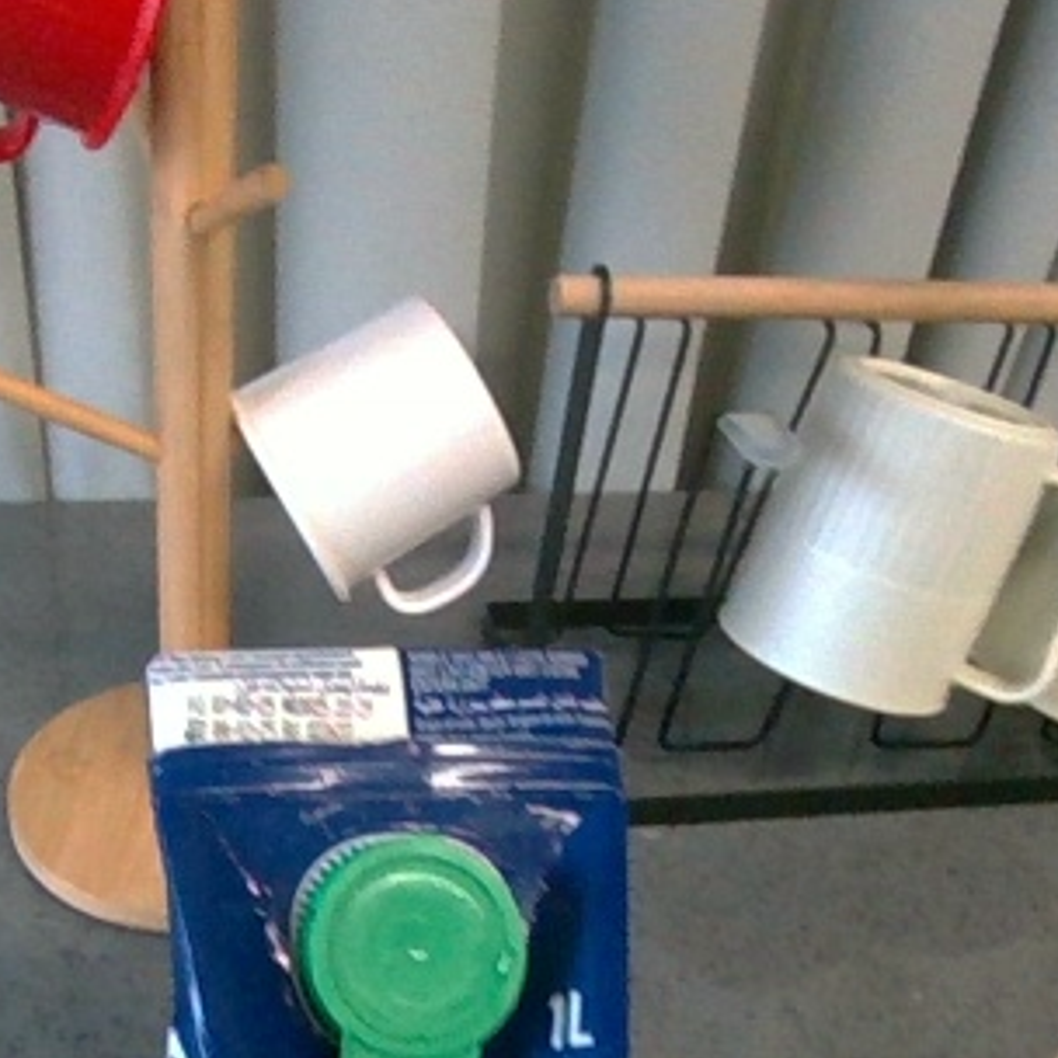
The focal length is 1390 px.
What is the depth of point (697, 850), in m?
0.495
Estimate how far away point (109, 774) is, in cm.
48.4
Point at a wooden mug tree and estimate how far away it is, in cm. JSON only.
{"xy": [85, 837], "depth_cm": 45.8}
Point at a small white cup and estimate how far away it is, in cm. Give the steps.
Pixel: (377, 436)
Edges: (296, 521), (500, 414)
Apparent size = √((500 - 296)² + (521 - 414)²) = 230 px
Actual size ≈ 6.7 cm
Depth = focal length × actual size / apparent size = 1390 × 6.7 / 230 = 40.5 cm
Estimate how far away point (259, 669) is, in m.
0.207
